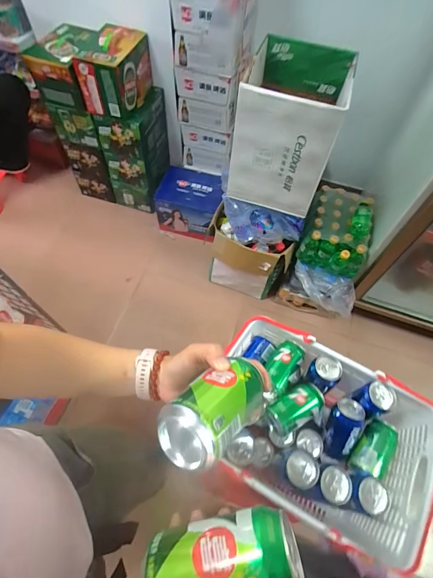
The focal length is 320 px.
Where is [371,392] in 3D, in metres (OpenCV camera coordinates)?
(0.313, 0.207, 0.642)

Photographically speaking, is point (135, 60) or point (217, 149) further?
point (217, 149)

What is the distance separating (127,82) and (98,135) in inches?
11.52

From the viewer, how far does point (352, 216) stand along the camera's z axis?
1.201m

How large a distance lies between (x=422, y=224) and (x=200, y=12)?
38.33 inches

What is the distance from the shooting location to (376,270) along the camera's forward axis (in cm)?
117.9

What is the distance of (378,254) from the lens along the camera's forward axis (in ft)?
3.725

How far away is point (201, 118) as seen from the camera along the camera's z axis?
1391 mm

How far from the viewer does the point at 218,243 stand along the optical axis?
1.300 metres

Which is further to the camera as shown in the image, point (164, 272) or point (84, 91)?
point (164, 272)

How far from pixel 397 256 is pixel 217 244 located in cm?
66.1

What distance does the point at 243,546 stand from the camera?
23.6cm

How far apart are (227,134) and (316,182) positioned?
2.119 feet

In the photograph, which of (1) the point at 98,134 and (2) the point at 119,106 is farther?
(1) the point at 98,134

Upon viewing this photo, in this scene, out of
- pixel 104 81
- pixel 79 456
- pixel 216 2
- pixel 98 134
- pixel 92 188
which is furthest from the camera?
pixel 92 188

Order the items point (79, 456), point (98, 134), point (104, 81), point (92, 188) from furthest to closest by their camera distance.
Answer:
point (92, 188), point (98, 134), point (104, 81), point (79, 456)

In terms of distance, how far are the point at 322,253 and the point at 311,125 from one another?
0.524 metres

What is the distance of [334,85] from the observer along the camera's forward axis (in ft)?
3.324

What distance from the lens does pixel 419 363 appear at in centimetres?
144.6

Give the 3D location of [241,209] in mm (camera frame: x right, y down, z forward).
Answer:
(90, -282, 1139)

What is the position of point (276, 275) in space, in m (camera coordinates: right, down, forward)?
(0.256, -0.056, 1.373)

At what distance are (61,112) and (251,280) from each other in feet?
3.663

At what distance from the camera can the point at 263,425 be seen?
669 mm
